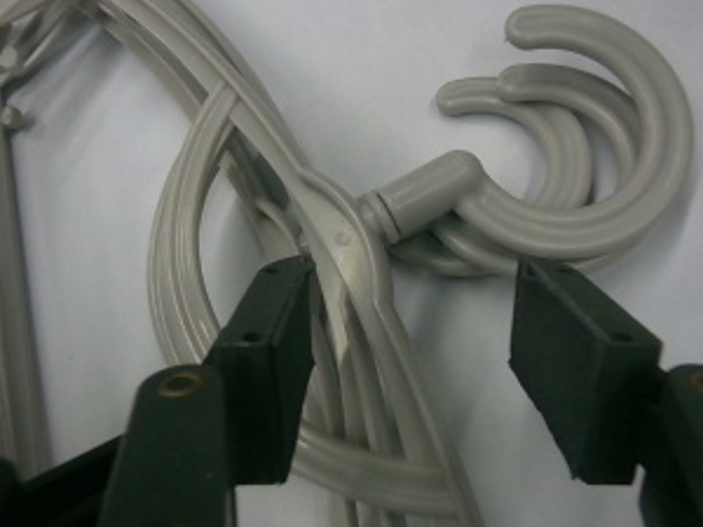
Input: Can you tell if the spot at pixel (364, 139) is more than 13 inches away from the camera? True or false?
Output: False
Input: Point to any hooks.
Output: (565, 155)
